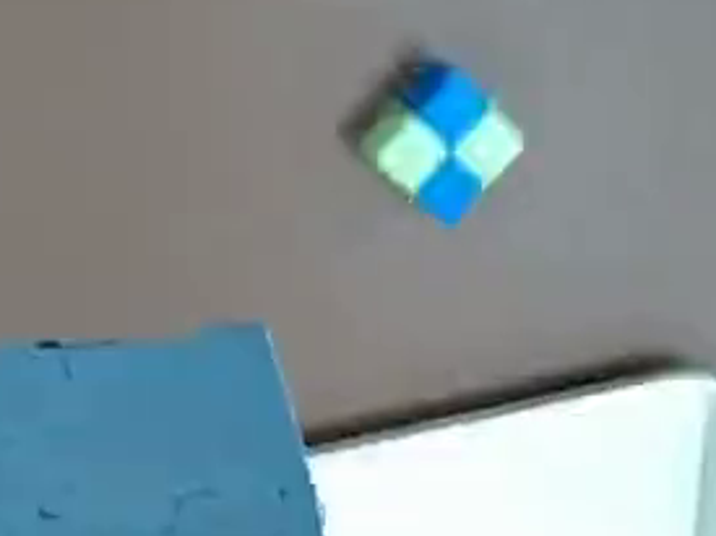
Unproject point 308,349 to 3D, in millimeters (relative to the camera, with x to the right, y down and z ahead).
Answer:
(-20, 32, 392)

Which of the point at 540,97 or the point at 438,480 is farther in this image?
the point at 438,480

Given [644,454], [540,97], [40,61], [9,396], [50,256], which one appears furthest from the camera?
[644,454]

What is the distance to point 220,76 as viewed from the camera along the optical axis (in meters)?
0.335

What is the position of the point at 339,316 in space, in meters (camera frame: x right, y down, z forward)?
(-0.008, 0.019, 0.389)

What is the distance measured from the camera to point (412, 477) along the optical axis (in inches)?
16.97

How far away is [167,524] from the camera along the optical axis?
12.6cm

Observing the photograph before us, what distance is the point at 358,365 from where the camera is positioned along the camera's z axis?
402 mm

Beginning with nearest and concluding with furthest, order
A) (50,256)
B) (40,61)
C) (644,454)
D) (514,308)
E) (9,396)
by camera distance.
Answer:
(9,396) < (40,61) < (50,256) < (514,308) < (644,454)

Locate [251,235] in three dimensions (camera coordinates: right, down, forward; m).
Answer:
(-0.039, -0.012, 0.364)

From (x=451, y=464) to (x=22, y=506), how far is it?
32.1 centimetres

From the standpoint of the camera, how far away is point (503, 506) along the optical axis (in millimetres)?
452

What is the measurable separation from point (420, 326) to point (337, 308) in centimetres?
3.6

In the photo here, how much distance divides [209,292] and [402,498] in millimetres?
132

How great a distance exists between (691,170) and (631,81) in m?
0.047

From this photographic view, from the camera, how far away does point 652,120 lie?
15.42 inches

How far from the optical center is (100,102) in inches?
12.85

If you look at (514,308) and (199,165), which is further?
(514,308)

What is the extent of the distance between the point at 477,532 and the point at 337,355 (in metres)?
0.118

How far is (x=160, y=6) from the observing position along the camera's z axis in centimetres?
31.9

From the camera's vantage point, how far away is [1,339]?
0.351 metres

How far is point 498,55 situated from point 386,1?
4.6cm

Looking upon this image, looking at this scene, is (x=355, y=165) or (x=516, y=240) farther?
(x=516, y=240)
